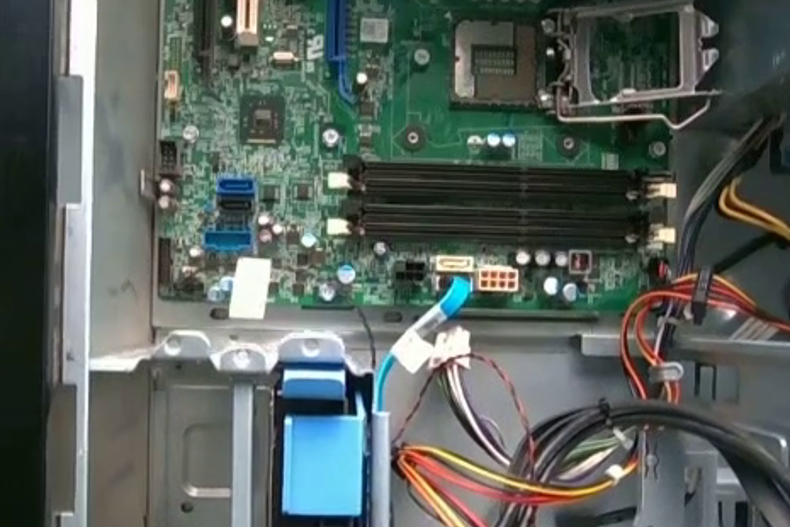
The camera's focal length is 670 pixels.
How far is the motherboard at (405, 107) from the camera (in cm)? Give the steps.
True size ≈ 23.6 cm
Endpoints: (162, 107), (675, 107)
Size in the image = 675 - 162 = 513 px
Depth = focal length · true size / size in the image = 670 · 23.6 / 513 = 30.8 cm
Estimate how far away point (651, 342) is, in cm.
32.0
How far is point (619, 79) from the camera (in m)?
0.318
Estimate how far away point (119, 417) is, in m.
0.275
